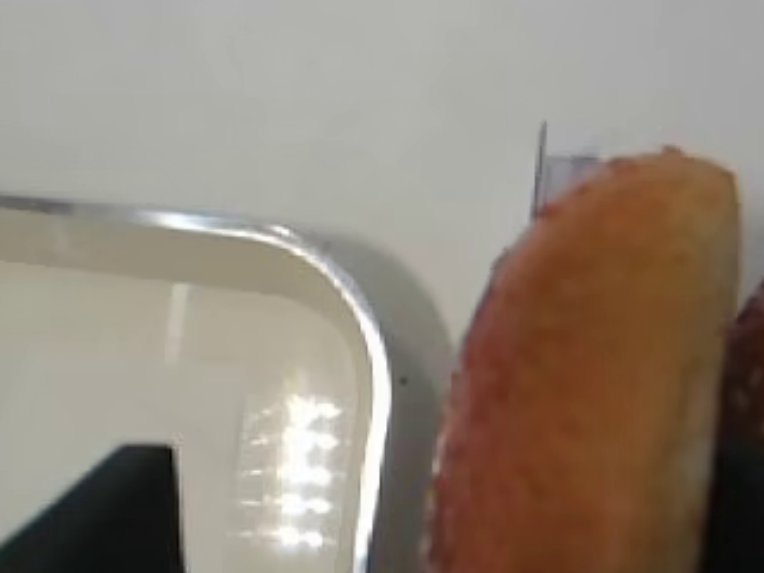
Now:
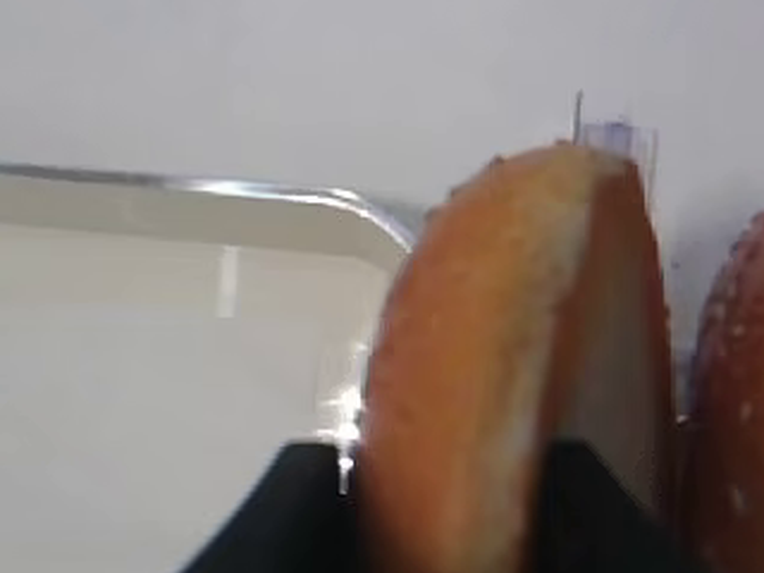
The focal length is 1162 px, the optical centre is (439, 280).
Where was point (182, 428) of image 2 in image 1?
hidden
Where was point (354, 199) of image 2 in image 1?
[287, 235]
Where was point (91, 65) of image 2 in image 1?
[27, 84]
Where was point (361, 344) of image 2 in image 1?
[297, 387]
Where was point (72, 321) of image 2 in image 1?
out of view
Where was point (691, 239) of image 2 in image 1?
hidden
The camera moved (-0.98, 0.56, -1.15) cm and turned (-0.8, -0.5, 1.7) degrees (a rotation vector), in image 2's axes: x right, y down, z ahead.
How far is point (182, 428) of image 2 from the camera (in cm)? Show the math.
Same point in image 1: hidden, so can't triangulate
Estimated depth ≈ 25.3 cm
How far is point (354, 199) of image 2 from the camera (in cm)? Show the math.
Same point in image 1: (287, 235)
Lens distortion: small
Without the rotation = (287, 235) rotated by (0.8, 0.5, -1.7) degrees = (296, 223)
Shift in x = 296 - 354 = -58 px
Pixels from centre = 296 - 439 = -143 px
Depth = (focal length * move right - pixels from centre * move ahead) / shift = (1162 * (-0.98) - (-143) * (-1.15)) / (-58) = (-1138.76 - 164.45) / (-58) = -1303.21 / (-58) = 22.5 cm
